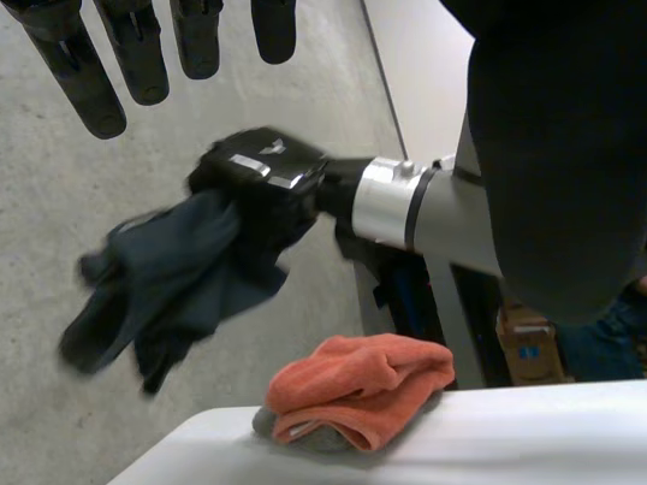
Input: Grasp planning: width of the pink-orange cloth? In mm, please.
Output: It measures about 235mm.
